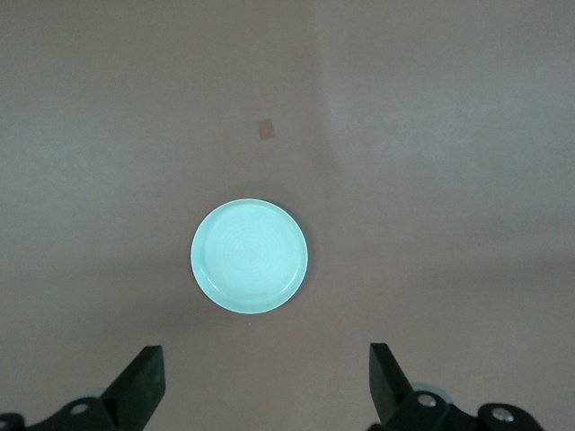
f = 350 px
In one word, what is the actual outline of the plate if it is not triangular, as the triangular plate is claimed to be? Round
What's the depth to the surface at (452, 407)? 10.6 centimeters
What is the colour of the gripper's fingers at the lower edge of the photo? The gripper's fingers are black.
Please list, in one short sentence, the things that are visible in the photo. A plate, a small squarish mark on a plain surface, and parts of a gripper are in view.
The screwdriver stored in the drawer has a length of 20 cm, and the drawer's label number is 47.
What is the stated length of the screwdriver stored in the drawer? The stated length of the screwdriver is 20 cm.
i need the depth for the pale green plate at (250, 256) 56.5 centimeters
